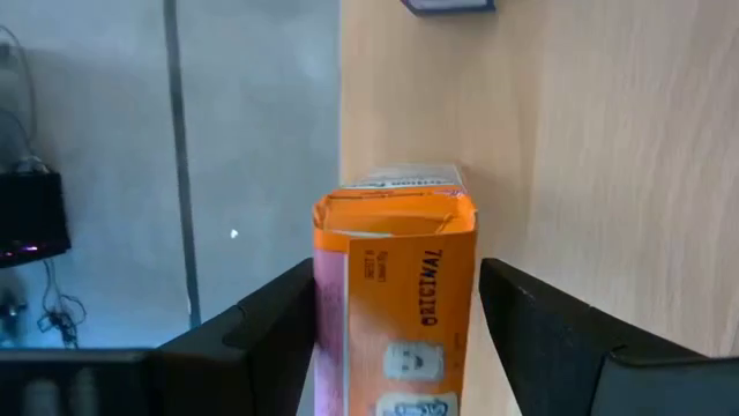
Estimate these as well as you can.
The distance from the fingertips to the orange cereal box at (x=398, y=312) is 2.9 cm.
